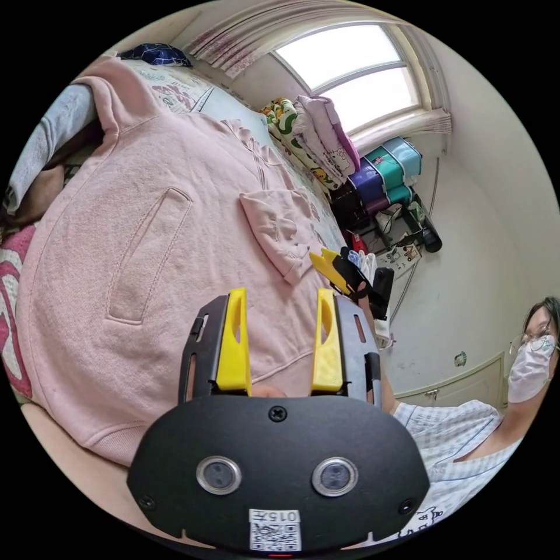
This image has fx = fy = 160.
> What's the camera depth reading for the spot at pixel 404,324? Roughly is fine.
83 inches
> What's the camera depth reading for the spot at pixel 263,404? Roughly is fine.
2 inches
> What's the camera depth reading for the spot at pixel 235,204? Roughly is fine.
12 inches
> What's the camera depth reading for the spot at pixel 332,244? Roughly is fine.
37 inches
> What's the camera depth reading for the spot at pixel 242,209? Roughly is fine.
12 inches
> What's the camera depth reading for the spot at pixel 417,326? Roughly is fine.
78 inches
